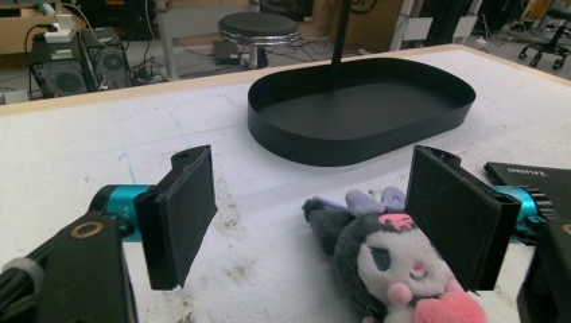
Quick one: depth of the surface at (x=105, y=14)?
207.6 centimetres
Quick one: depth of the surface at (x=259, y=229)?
20.8 centimetres
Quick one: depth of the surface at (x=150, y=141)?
27.9 centimetres
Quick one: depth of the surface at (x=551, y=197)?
24.1 centimetres
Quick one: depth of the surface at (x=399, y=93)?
40.9 centimetres
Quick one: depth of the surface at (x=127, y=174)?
24.2 centimetres
